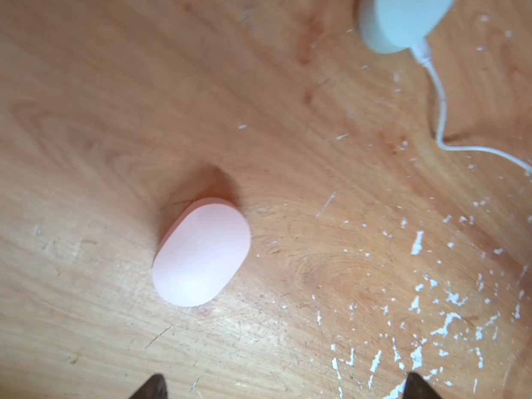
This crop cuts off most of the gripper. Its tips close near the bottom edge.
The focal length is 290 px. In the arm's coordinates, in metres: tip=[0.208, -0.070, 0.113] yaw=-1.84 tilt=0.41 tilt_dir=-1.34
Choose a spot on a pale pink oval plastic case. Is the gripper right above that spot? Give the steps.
Pale pink oval plastic case: at (205, 246)
Spot straight below the gripper: (235, 282)
Error right in the picture ≈ -0.014 m
Error up in the picture ≈ 0.022 m
Picture right, in the arm's axes = (cos(yaw), sin(yaw)) = (cos(-1.84), sin(-1.84)) = (-0.266, -0.964)
Picture up, in the arm's axes = (-sin(yaw), cos(yaw)) = (0.964, -0.266)
Move = error right * picture right + error up * picture up = -0.014 * (-0.266, -0.964) + 0.022 * (0.964, -0.266) = (0.025, 0.008) m
Goal = tip + move = (0.208, -0.070) + (0.025, 0.008) = (0.233, -0.062) m
Length of the move = sqrt(0.025^2 + 0.008^2) = 0.026 m
Lined up (within 0.02 m)? 0.026 >= 0.02, so no
